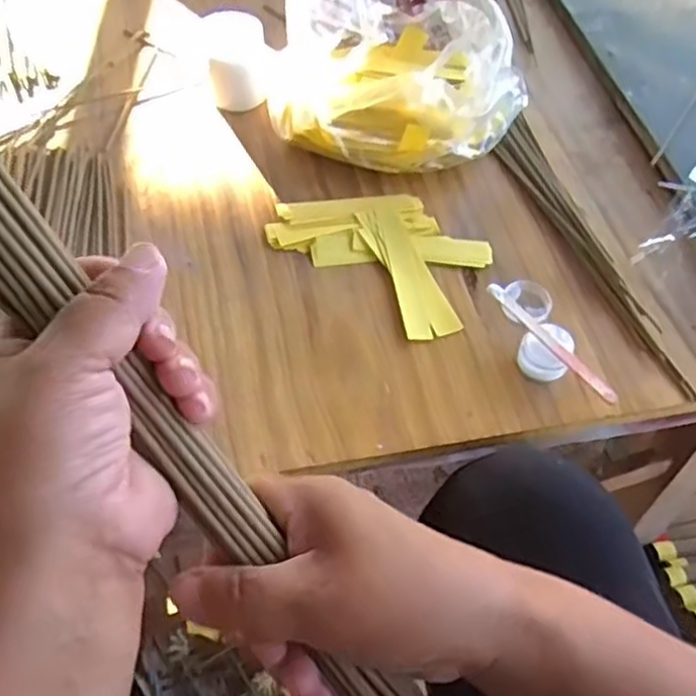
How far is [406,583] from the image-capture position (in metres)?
0.24

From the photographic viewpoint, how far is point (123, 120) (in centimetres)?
65.9

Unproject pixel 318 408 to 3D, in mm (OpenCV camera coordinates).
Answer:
(-20, 41, 492)

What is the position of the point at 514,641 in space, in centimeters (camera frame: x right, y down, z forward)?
(5.5, 9.7, 23.3)

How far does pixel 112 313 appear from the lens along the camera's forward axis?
0.23 m

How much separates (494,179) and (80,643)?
531mm

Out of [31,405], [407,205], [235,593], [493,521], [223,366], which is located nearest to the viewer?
[31,405]

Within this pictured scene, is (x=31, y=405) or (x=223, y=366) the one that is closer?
(x=31, y=405)

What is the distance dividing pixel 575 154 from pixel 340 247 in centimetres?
24.9

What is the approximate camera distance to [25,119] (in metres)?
0.66

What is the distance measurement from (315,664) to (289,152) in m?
0.48

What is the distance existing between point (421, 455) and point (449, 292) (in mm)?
142

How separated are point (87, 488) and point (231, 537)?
0.06 meters

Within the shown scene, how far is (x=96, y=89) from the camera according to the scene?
0.69m

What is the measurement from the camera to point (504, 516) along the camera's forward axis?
420 mm

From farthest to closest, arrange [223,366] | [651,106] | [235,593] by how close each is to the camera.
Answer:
[651,106], [223,366], [235,593]

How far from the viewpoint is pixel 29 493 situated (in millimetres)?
207

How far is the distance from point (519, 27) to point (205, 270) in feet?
1.56

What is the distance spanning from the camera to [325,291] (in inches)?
21.87

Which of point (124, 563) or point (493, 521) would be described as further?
point (493, 521)

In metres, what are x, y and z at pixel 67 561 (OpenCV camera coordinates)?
(-0.082, 0.063, 0.211)

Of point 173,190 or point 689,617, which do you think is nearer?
point 173,190

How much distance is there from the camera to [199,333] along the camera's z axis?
0.52m
